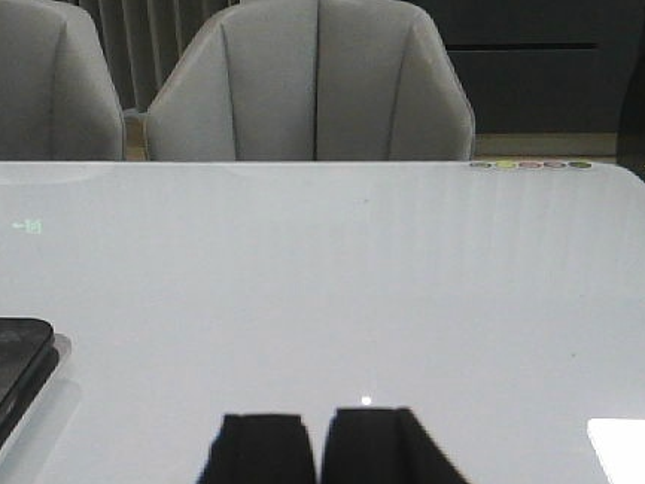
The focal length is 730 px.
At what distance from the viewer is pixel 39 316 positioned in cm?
53.3

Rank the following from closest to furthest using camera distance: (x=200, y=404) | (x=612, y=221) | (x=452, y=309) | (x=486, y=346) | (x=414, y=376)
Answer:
(x=200, y=404) < (x=414, y=376) < (x=486, y=346) < (x=452, y=309) < (x=612, y=221)

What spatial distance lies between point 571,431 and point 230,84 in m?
0.839

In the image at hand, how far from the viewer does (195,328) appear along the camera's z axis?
1.692 ft

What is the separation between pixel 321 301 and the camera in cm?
55.0

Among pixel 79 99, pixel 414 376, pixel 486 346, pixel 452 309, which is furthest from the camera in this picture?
pixel 79 99

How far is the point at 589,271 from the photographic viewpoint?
1.949 feet

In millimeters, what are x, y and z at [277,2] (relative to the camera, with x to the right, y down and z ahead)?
(-69, -369, 1145)

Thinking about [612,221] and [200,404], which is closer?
[200,404]

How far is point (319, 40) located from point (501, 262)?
0.643m

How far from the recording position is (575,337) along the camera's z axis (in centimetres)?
50.2

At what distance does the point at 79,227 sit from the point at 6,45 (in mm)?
582

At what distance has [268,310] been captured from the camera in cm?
53.8

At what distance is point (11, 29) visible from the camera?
112.7cm

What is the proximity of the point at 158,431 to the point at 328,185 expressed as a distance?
0.435 meters

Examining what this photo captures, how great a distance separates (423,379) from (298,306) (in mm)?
126

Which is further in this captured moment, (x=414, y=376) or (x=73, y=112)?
(x=73, y=112)

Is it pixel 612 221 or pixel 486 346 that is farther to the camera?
pixel 612 221

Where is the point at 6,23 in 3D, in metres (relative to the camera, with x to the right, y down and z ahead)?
(-0.484, -0.335, 1.130)

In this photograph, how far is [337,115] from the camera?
44.79 inches

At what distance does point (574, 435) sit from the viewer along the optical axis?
40.6 centimetres

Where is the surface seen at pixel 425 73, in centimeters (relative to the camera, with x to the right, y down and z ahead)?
(14.4, -23.6, 104.8)

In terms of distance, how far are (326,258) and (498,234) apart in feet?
0.530
